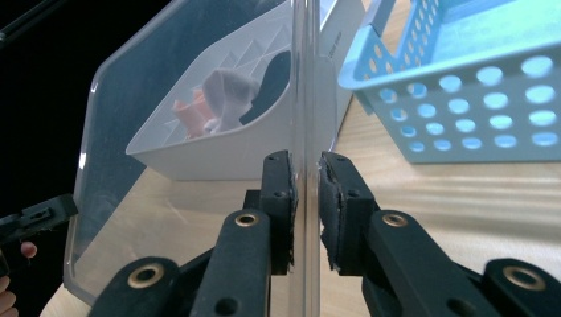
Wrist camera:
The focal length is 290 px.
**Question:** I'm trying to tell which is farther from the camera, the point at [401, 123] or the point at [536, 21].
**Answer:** the point at [536, 21]

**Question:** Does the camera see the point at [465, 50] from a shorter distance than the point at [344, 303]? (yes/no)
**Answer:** no

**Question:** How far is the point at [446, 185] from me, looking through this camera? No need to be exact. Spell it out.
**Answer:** eighteen centimetres

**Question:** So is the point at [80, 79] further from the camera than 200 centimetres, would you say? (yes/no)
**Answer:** no

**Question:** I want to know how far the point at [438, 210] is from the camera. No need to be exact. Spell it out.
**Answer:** seventeen centimetres

